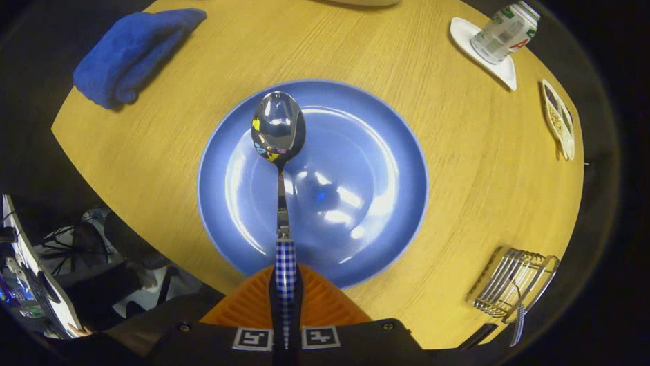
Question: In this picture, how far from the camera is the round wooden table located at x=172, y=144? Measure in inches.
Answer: 8.2 in

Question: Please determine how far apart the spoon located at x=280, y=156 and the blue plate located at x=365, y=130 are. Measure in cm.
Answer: 9.4 cm

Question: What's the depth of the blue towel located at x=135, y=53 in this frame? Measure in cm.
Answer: 14.9 cm

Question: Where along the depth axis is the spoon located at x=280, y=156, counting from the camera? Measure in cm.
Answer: 16.5 cm

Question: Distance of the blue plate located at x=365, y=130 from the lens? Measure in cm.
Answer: 21.3 cm

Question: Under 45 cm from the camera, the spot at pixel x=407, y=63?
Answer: yes

